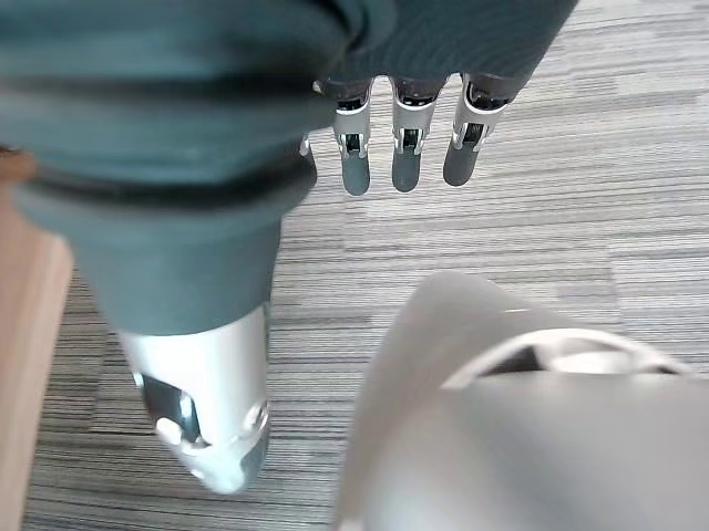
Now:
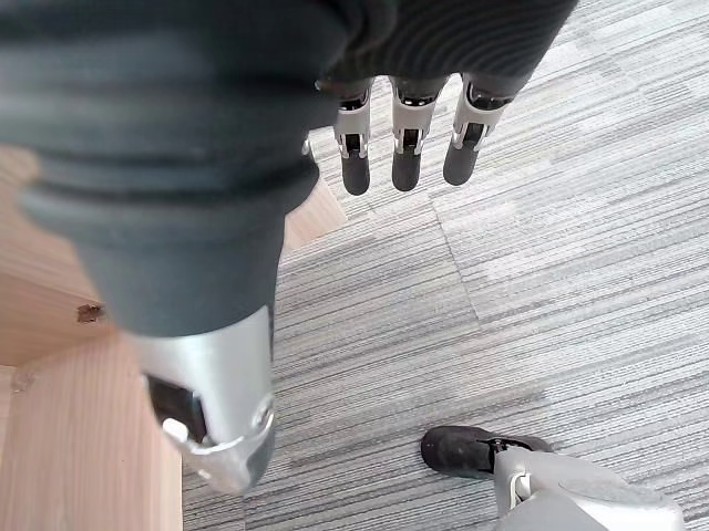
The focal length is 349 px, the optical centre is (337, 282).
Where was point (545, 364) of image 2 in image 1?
[357, 300]
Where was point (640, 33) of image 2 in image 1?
out of view
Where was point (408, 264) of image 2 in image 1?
hidden
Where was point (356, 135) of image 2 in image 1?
on the gripper
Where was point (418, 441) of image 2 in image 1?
hidden
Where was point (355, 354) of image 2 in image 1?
hidden
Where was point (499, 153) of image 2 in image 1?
hidden
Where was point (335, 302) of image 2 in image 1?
hidden
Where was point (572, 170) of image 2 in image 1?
hidden
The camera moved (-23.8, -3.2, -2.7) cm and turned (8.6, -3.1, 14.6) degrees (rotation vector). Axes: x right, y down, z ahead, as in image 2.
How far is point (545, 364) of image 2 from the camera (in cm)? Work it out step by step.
Same point in image 1: (357, 300)
Lens distortion: small
With the camera's turn undone = (357, 300) rotated by (-8.6, 3.1, -14.6) degrees = (387, 345)
Parallax in x = 387 - 545 = -158 px
Pixels from centre = 387 - 337 = 50 px
Depth = (focal length · move right - pixels from centre · move ahead) / parallax = (349 · (-23.8) - 50 · (-2.7)) / (-158) = (-8306.2 - (-135)) / (-158) = -8171.2 / (-158) = 51.7 cm
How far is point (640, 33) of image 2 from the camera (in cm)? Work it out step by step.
Same point in image 1: out of view, so can't triangulate
Estimated depth ≈ 65.9 cm
